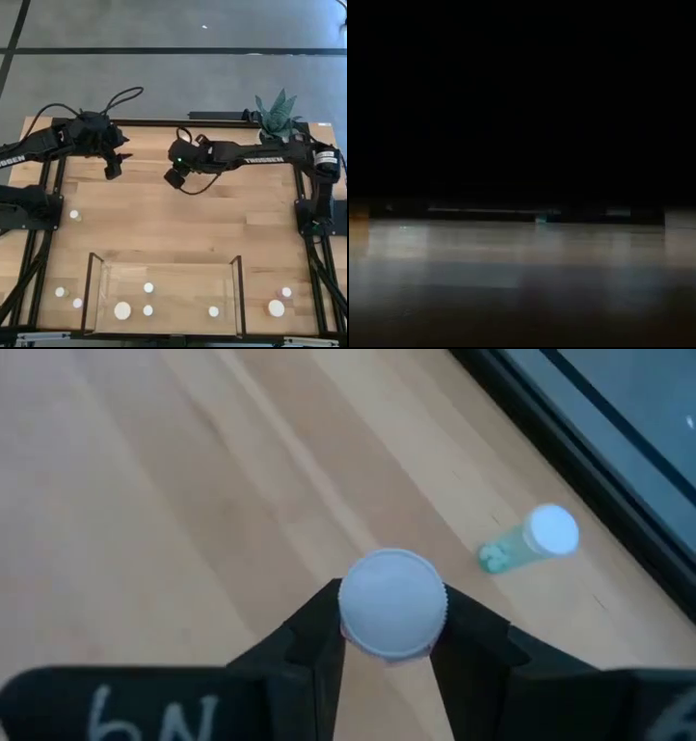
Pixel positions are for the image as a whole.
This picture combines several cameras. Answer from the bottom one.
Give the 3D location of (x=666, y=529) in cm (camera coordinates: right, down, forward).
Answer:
(22.5, -1.0, 24.5)

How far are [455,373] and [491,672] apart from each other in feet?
0.920

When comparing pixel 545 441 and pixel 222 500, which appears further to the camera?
pixel 545 441

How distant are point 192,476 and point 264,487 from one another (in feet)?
0.152

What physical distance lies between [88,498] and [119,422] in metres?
0.056

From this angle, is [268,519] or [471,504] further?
[471,504]

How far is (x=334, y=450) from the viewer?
0.247 meters

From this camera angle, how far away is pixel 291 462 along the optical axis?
24.0 centimetres

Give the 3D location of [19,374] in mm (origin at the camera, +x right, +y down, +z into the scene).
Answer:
(-217, -112, 231)

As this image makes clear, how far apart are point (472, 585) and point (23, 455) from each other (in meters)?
0.295

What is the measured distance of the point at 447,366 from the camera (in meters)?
0.287

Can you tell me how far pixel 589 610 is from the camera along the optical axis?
23.7 cm

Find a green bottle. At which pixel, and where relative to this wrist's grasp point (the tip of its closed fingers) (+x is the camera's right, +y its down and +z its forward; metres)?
[531, 537], offset (0.084, -0.022, 0.071)

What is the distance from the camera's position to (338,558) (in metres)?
0.224

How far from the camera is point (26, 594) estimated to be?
19.2 cm

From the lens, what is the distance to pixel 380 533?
233mm

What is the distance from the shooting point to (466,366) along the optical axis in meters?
0.283

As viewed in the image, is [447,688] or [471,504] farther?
[471,504]

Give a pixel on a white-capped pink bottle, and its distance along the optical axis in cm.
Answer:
(393, 608), 8.4 cm
